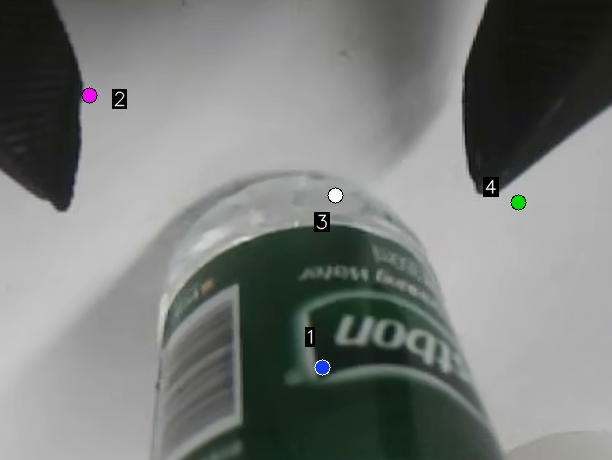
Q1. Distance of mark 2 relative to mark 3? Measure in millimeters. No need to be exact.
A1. 51

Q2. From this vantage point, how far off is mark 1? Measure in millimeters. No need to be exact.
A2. 88

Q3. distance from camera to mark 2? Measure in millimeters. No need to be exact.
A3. 132

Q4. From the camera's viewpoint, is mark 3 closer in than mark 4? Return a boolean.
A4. true

